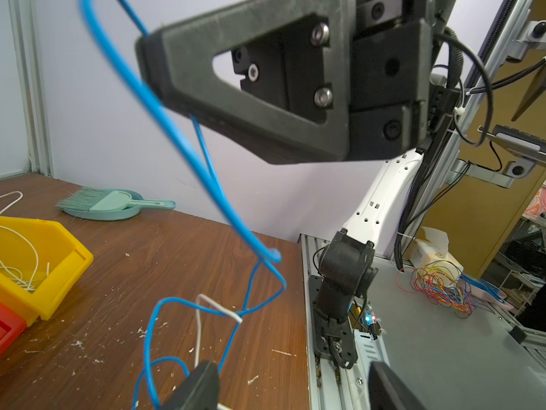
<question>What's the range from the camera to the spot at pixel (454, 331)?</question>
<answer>Approx. 47.7 cm.</answer>
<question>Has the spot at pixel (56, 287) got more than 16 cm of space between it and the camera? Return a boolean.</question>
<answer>True</answer>
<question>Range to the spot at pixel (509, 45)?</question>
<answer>Approx. 50.0 cm.</answer>
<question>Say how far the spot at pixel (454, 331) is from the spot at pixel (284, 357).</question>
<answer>Approx. 39.0 cm.</answer>
